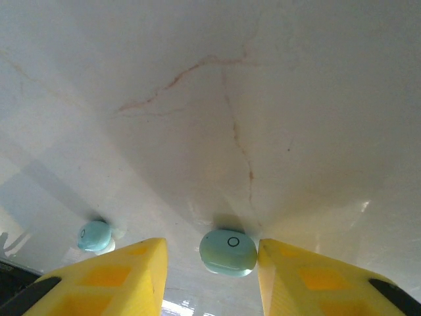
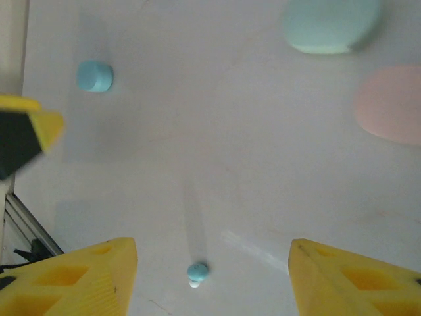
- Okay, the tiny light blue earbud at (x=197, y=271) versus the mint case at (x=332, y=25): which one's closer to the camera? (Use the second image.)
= mint case
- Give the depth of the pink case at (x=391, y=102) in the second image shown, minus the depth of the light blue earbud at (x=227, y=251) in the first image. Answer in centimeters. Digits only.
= 4.9
